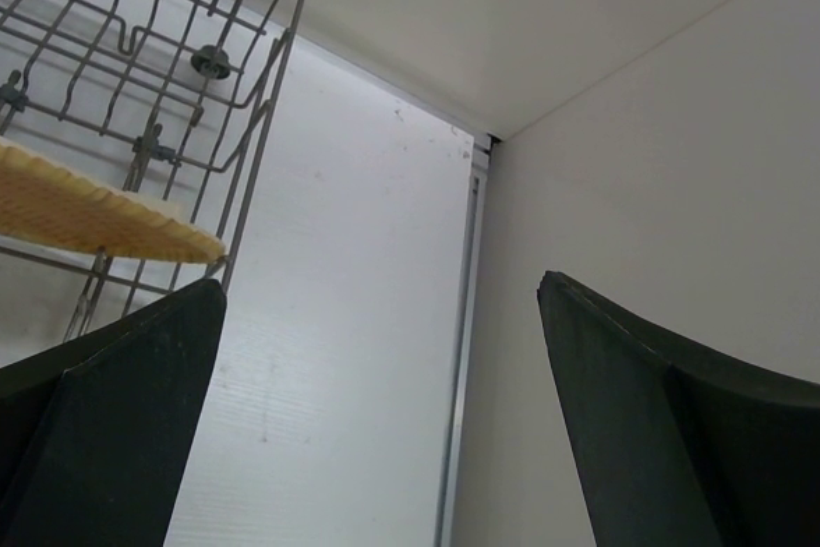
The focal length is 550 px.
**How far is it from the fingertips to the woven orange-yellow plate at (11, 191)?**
The distance from the fingertips to the woven orange-yellow plate at (11, 191) is 0.197 m.

